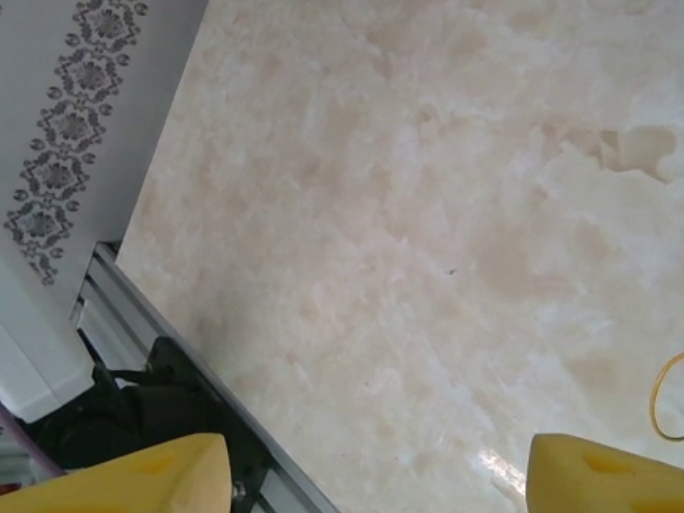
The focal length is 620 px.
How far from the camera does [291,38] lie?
0.540 m

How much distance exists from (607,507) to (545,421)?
268 millimetres

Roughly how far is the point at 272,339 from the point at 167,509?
42.1 cm

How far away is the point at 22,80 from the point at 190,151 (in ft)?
0.633

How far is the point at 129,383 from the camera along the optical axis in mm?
559

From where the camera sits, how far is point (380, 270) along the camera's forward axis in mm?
420

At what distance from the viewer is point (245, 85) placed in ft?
1.904

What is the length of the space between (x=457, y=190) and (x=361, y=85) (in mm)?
133

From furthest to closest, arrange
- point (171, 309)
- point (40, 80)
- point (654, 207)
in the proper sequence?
point (40, 80) > point (171, 309) > point (654, 207)

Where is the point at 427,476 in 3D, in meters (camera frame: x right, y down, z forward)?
(0.051, 0.129, 0.367)

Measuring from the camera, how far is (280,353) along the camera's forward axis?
48.1 cm

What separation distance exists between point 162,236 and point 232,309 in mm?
160

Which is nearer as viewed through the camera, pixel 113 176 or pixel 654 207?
pixel 654 207

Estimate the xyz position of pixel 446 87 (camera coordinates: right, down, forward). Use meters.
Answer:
(0.069, -0.112, 0.402)

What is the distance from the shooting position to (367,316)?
0.422 metres

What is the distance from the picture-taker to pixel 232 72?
60.1cm

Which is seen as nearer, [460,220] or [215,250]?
[460,220]

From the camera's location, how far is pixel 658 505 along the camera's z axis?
70mm

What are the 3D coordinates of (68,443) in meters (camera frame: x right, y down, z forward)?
(-0.182, 0.124, 0.423)

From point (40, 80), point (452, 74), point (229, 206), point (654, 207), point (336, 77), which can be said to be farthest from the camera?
point (40, 80)

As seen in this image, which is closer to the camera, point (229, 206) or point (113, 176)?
point (229, 206)

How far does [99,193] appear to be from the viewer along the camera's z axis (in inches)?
29.24

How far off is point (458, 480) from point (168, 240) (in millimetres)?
402
